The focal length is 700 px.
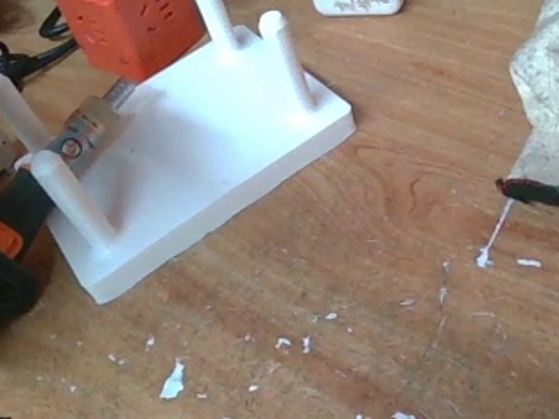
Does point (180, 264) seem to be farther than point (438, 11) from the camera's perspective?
No

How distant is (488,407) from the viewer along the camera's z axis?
0.834 ft

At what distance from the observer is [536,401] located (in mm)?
250

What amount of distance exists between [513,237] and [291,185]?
115 millimetres

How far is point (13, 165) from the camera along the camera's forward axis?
1.427 feet

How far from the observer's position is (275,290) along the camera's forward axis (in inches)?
12.47

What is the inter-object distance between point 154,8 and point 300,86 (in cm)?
13.2

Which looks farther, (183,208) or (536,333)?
(183,208)

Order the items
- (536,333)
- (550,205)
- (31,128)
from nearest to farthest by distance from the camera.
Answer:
(536,333) → (550,205) → (31,128)

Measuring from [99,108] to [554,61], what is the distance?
9.27 inches

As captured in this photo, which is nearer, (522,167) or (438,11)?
(522,167)

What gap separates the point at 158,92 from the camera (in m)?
0.413

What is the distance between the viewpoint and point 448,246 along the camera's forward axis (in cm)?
30.5

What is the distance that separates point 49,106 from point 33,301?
158 millimetres

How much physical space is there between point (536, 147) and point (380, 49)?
12.5 centimetres

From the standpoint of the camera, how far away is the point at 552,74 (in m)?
0.324

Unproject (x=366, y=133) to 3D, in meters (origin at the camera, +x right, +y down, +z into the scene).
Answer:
(0.046, -0.040, 0.365)

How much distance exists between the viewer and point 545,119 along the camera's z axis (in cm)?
32.4

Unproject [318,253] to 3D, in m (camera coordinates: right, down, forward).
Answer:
(0.018, 0.020, 0.323)

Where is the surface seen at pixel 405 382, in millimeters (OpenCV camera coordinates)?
(50, 68, 270)

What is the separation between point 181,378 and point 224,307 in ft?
0.122

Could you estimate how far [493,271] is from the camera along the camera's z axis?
11.41 inches

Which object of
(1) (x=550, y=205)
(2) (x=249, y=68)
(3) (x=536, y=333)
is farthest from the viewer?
(2) (x=249, y=68)
